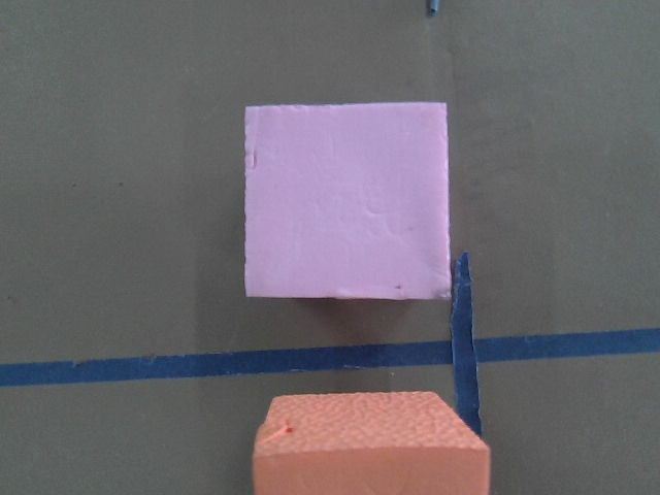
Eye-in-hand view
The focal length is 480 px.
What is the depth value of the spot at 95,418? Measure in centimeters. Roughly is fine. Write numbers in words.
twenty-one centimetres
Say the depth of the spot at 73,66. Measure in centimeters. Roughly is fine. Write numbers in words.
twenty-one centimetres
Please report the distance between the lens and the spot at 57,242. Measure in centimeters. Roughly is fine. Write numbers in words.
twenty-one centimetres
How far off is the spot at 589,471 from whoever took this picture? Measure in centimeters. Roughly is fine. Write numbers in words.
nineteen centimetres
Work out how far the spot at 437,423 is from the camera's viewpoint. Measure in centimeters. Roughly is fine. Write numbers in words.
thirteen centimetres
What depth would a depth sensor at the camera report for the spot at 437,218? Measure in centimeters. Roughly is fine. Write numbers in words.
fourteen centimetres
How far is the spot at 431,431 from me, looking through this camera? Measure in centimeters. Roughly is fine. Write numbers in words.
thirteen centimetres
